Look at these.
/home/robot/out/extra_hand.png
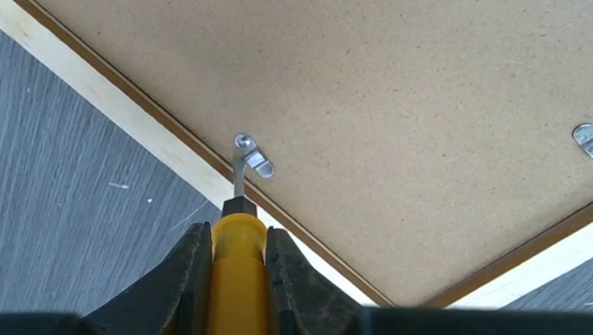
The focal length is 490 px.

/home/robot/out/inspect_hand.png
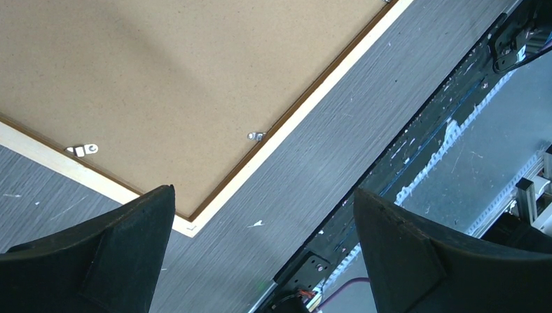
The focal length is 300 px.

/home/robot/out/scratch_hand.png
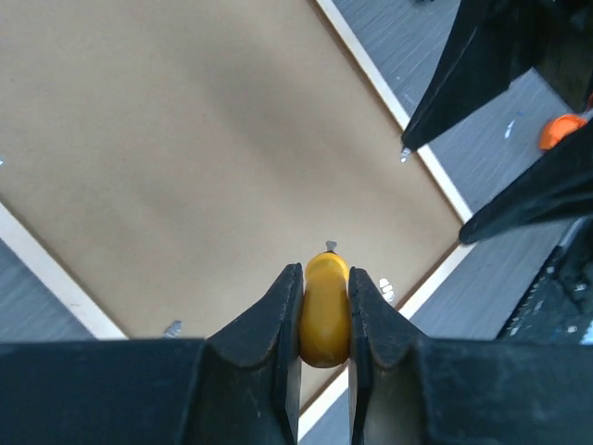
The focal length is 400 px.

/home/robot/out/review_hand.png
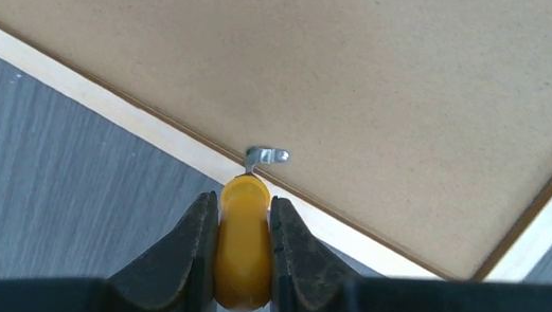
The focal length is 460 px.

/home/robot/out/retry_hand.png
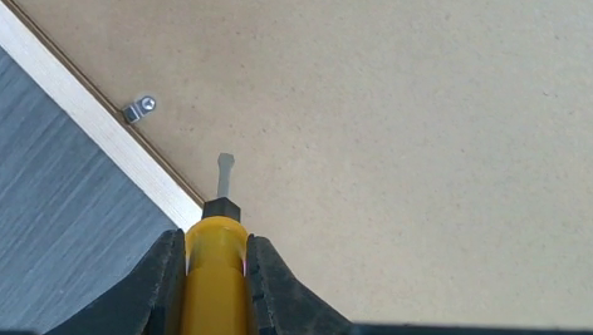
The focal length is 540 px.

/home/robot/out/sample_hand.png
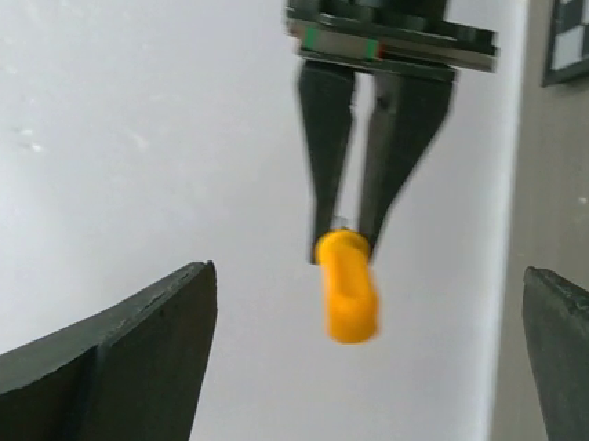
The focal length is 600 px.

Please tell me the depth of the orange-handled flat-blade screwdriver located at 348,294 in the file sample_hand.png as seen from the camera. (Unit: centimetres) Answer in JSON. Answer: {"value_cm": 18.4}
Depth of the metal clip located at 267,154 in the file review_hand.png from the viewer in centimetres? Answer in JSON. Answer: {"value_cm": 23.9}
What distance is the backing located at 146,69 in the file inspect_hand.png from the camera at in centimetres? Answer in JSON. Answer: {"value_cm": 23.3}
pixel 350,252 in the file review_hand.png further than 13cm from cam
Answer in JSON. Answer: {"value": true}
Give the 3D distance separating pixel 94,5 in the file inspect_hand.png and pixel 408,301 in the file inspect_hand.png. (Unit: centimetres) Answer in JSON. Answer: {"value_cm": 24.5}
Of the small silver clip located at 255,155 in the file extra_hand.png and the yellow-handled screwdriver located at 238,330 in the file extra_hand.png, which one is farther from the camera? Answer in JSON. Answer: {"value": "small silver clip"}
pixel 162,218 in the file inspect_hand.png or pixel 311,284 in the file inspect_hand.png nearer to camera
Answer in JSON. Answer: {"value": "pixel 162,218 in the file inspect_hand.png"}
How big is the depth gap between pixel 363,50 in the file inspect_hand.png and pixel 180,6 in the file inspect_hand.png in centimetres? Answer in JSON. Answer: {"value_cm": 9.2}
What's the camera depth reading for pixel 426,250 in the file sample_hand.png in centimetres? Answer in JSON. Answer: {"value_cm": 61.8}
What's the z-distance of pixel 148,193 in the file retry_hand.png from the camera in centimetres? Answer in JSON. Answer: {"value_cm": 25.8}
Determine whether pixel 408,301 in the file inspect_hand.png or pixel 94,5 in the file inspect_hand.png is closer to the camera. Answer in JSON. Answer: {"value": "pixel 408,301 in the file inspect_hand.png"}
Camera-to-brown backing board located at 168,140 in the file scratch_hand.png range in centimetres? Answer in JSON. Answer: {"value_cm": 33.1}
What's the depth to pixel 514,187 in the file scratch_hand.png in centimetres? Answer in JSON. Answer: {"value_cm": 16.2}
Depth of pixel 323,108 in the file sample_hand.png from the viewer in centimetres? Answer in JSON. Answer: {"value_cm": 22.2}
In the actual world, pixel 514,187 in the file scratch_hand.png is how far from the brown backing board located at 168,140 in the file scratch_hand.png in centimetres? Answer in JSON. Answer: {"value_cm": 26.2}
